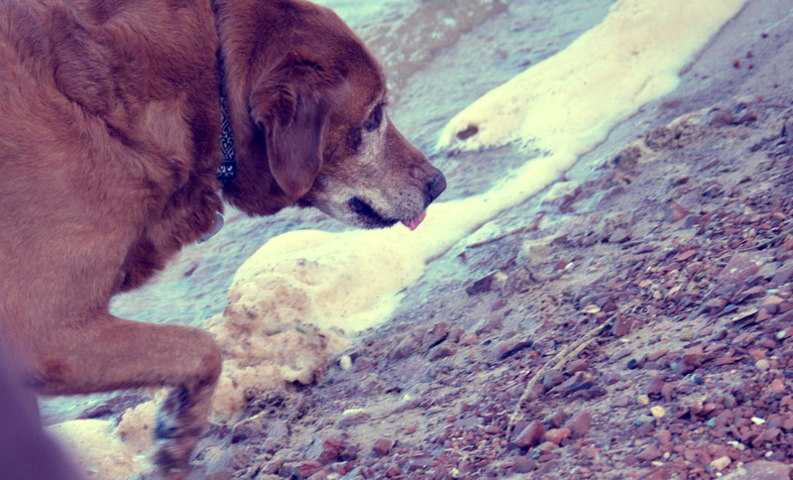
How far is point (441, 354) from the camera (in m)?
3.260
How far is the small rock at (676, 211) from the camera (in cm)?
347.5
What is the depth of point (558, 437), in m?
2.256
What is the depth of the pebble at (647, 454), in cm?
203.3
